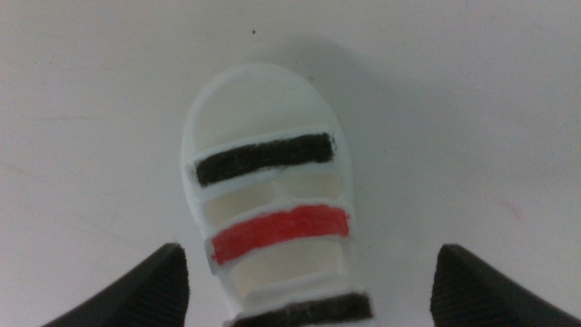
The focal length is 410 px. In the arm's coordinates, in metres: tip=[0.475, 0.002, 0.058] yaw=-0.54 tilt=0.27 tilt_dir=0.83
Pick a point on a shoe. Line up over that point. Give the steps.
Shoe: pixel (270, 213)
Spot straight below the gripper: (310, 262)
Offset right in the image ~ -0.012 m
Offset up in the image ~ 0.015 m
Image right, in the arm's axes = (cos(yaw), sin(yaw)) = (cos(-0.54), sin(-0.54)) = (0.858, -0.514)
Image up, in the arm's axes = (-sin(yaw), cos(yaw)) = (0.514, 0.858)
Move = offset right * image right + offset up * image up = -0.012 * (0.858, -0.514) + 0.015 * (0.514, 0.858) = (-0.003, 0.019) m
Goal = tip + move = (0.475, 0.002) + (-0.003, 0.019) = (0.472, 0.021) m
Length of the move = sqrt((-0.003)**2 + 0.019**2) = 0.019 m
Lined up already (within 0.02 m)? 0.019 < 0.02, so yes
